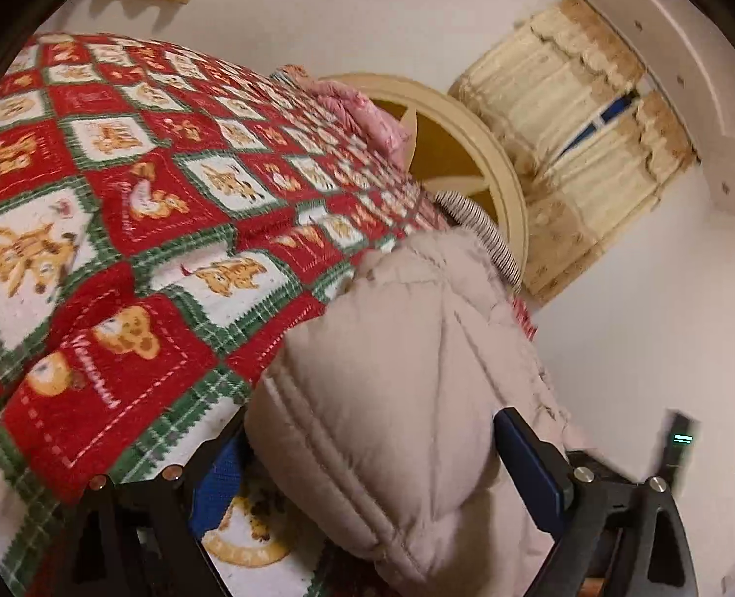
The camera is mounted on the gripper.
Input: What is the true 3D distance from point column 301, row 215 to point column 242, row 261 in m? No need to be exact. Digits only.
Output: 0.13
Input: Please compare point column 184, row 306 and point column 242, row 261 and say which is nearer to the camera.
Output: point column 184, row 306
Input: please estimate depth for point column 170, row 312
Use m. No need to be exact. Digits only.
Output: 0.11
